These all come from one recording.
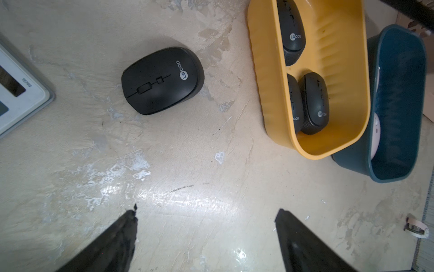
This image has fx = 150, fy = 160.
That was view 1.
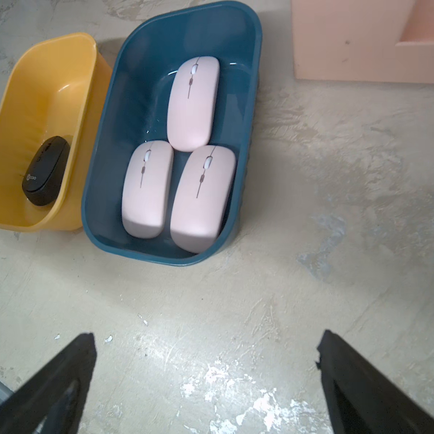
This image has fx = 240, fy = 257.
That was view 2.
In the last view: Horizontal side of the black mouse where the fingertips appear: right
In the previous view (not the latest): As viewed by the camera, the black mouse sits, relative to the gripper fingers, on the right.
